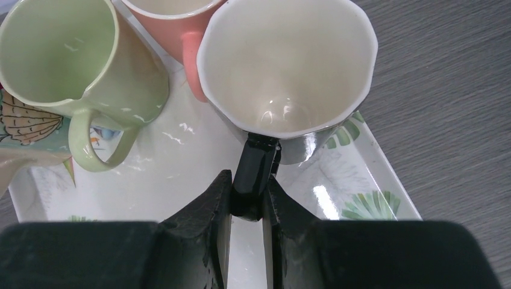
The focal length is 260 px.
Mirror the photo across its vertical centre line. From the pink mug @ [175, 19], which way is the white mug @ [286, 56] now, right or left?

Left

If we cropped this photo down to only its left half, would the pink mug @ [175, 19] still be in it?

Yes

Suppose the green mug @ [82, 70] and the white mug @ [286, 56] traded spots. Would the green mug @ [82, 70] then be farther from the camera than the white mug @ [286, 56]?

No

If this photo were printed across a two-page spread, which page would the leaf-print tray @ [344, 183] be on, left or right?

Right

